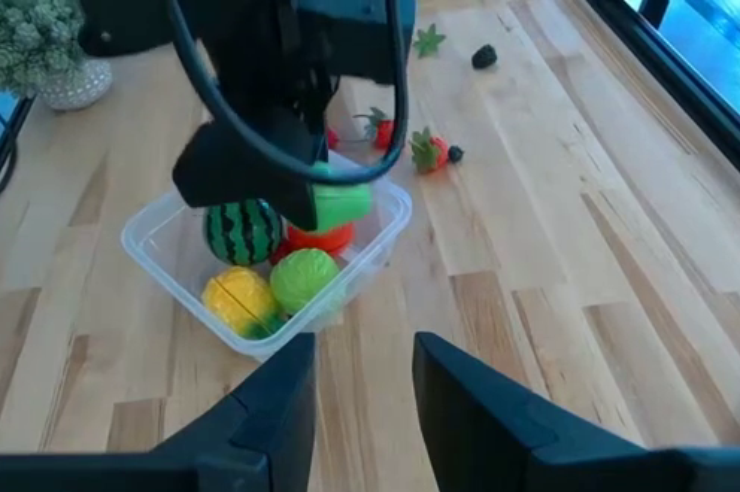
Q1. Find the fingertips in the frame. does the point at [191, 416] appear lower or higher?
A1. Lower

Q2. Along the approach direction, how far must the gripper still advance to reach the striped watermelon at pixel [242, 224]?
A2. 27cm

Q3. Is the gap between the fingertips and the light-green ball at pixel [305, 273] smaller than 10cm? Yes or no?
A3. No

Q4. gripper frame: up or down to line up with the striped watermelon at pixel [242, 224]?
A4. Down

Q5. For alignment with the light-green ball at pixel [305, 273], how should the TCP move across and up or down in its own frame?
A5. Left: 3cm / down: 7cm

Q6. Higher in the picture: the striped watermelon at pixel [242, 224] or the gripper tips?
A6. The striped watermelon at pixel [242, 224]

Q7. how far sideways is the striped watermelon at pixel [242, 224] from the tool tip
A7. Left: 8cm

